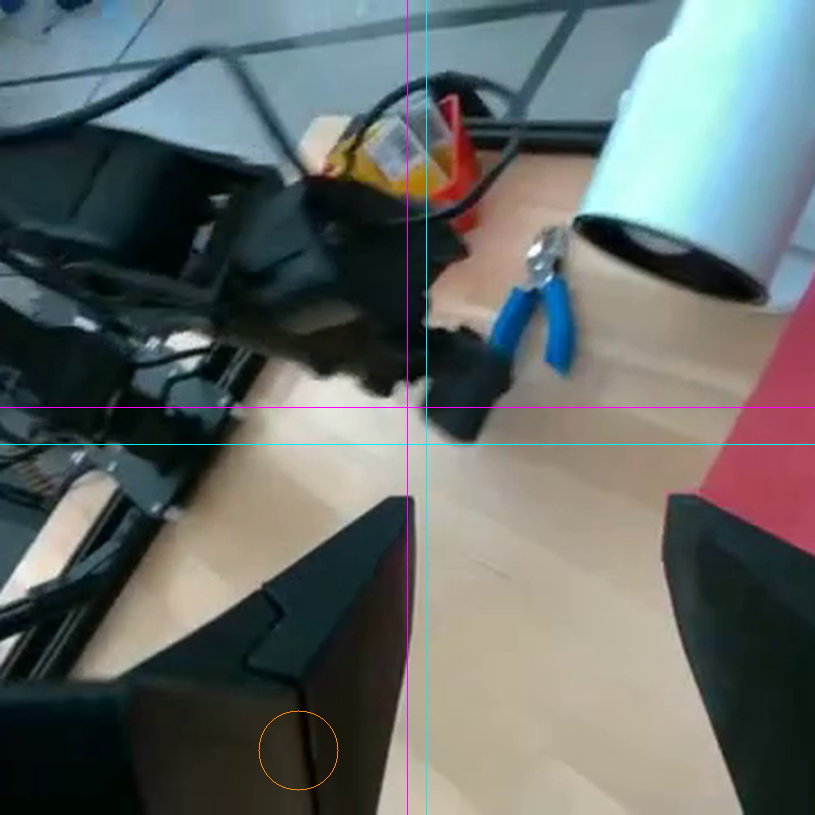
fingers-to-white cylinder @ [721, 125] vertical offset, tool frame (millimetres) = up: 56
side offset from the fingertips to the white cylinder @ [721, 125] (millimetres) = right: 97
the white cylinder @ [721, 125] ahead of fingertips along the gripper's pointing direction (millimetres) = 254
